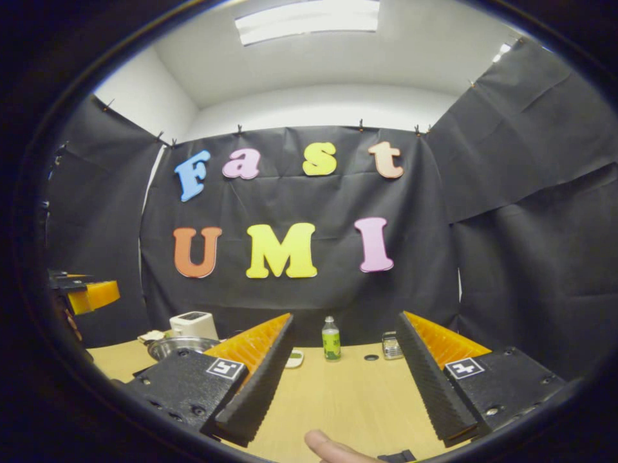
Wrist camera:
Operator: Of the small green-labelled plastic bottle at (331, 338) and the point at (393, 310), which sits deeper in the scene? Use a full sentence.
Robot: Looking at the small green-labelled plastic bottle at (331, 338) and the point at (393, 310), the one further back is the point at (393, 310).
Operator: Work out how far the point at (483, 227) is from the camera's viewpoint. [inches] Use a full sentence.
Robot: Measured from the camera, the point at (483, 227) is 26.5 in away.
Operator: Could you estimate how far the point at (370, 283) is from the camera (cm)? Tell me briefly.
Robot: The depth of the point at (370, 283) is 95.3 cm.
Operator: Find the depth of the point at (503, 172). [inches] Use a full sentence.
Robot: Measured from the camera, the point at (503, 172) is 20.4 in away.
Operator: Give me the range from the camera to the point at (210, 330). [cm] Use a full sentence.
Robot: In camera coordinates, the point at (210, 330) has a depth of 76.2 cm.
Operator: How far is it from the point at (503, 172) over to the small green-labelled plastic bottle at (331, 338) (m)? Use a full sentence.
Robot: A string stretched from the point at (503, 172) to the small green-labelled plastic bottle at (331, 338) would measure 1.002 m.
